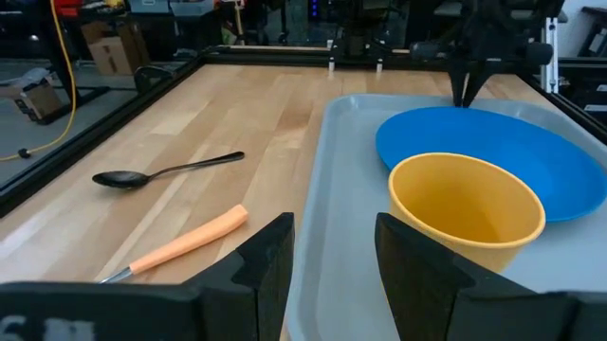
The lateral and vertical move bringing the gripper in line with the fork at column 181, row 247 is 11.9 centimetres left and 9.6 centimetres down.
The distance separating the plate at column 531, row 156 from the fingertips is 38.1 centimetres.
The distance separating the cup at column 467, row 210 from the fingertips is 14.0 centimetres.
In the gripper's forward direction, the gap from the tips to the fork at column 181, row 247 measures 13.0 centimetres.
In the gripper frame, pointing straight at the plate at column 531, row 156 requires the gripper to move down.
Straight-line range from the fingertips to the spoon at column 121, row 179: 31.3 centimetres.
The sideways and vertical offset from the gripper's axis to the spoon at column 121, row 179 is 21.5 centimetres left and 6.6 centimetres down.
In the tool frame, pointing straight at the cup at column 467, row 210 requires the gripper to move down.
